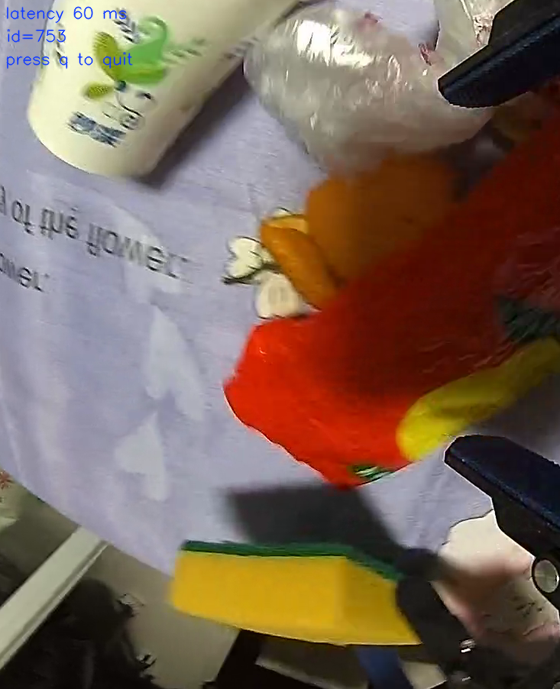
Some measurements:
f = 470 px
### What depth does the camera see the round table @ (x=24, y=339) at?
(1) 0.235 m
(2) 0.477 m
1

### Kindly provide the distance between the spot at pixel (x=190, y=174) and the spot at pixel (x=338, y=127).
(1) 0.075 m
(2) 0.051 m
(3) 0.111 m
1

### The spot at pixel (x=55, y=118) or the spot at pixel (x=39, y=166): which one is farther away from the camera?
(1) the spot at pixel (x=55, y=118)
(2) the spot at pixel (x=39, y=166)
2

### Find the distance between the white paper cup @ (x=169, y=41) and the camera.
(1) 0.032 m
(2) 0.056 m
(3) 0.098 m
3

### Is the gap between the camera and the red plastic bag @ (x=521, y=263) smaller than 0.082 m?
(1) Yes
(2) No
2

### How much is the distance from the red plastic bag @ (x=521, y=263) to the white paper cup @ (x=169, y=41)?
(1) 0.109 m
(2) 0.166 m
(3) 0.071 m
1

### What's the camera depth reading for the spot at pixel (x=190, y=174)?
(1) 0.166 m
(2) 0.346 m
1

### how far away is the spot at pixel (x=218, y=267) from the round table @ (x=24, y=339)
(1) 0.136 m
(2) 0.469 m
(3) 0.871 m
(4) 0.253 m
1

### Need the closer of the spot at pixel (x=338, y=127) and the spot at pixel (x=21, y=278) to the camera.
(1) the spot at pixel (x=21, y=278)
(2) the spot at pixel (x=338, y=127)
2

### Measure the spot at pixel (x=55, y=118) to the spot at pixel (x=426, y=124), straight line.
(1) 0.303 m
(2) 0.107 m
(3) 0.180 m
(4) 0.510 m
2

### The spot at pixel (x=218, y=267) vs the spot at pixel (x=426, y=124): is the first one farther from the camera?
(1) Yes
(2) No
1

